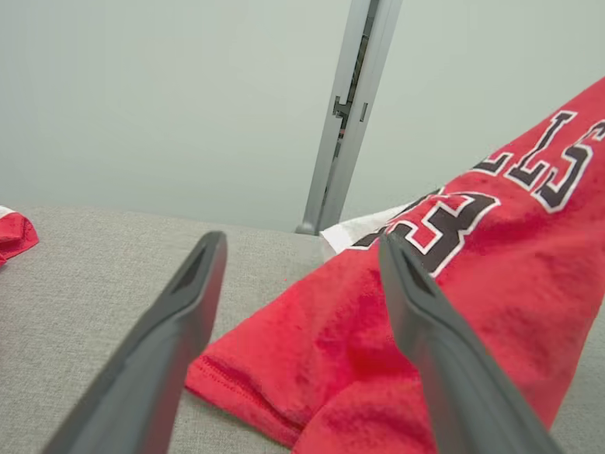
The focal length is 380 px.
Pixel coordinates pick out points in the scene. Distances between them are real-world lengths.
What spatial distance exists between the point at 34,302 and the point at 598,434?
421mm

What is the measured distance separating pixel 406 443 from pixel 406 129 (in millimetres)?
629

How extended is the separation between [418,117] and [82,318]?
2.137 feet

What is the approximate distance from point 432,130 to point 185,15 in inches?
19.12

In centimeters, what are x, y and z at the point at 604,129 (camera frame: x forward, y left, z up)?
(22.1, -17.4, 5.6)

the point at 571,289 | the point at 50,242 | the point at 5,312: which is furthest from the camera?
the point at 50,242

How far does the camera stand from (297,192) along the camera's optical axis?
0.76 metres

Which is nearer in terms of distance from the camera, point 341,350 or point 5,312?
point 341,350

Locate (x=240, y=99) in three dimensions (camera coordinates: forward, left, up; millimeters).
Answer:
(668, 110, 227)

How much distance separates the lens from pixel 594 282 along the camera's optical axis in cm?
19.1

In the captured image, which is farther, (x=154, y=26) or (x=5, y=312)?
(x=154, y=26)

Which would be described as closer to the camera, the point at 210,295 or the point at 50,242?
the point at 210,295

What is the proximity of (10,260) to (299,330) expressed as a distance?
0.843 feet

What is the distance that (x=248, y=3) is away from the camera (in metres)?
0.60

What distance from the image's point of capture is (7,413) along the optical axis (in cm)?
19.6

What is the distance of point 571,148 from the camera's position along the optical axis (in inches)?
8.85

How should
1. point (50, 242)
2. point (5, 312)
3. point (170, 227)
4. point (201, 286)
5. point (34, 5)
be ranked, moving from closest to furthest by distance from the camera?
point (201, 286) < point (5, 312) < point (50, 242) < point (170, 227) < point (34, 5)

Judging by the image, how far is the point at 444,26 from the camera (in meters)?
0.66

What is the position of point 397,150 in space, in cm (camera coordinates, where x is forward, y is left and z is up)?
(74.7, -18.4, 14.9)

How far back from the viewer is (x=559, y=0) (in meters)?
0.66

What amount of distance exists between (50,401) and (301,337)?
0.490 ft

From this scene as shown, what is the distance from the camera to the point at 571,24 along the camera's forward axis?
680 mm

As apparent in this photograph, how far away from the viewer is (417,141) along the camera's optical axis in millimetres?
745
